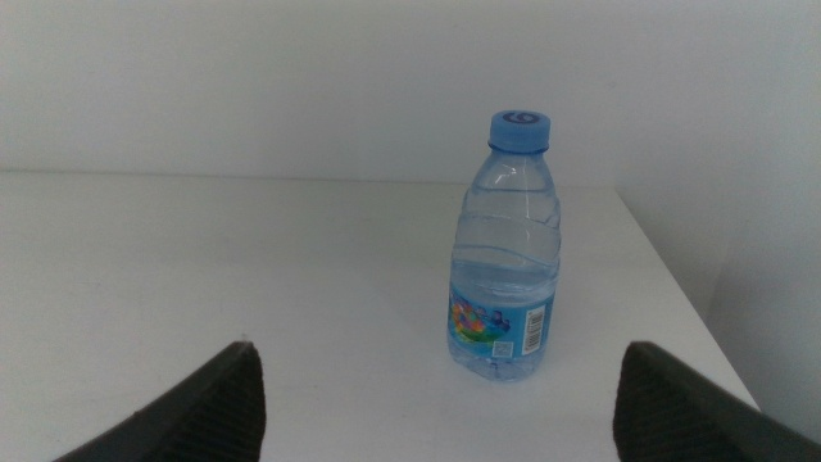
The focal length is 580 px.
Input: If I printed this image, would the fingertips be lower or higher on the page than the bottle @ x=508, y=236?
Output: In the image, the fingertips appear lower than the bottle @ x=508, y=236.
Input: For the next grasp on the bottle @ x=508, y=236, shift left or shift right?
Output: Pretty sure it's right.
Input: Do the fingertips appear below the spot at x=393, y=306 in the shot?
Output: Yes.
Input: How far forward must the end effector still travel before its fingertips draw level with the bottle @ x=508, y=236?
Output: The bottle @ x=508, y=236 is 20.3cm ahead.
